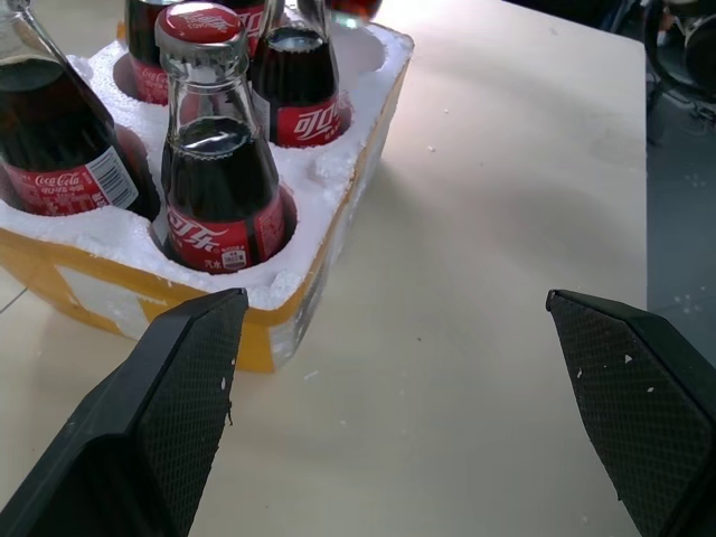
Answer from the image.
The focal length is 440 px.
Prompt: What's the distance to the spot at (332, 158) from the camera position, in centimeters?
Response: 22.8

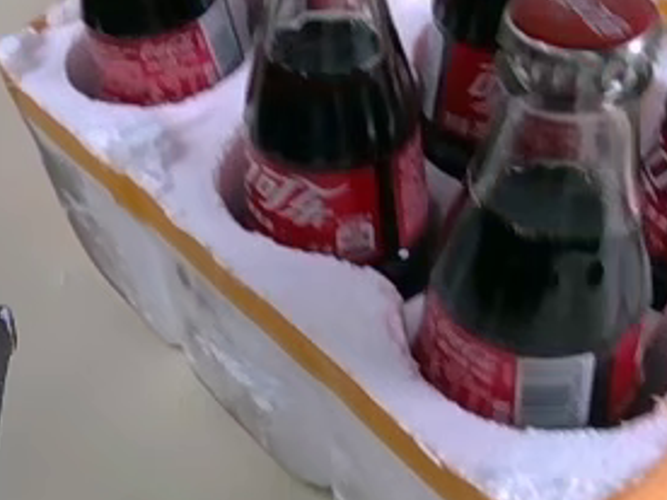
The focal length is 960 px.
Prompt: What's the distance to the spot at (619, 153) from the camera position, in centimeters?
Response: 18.9

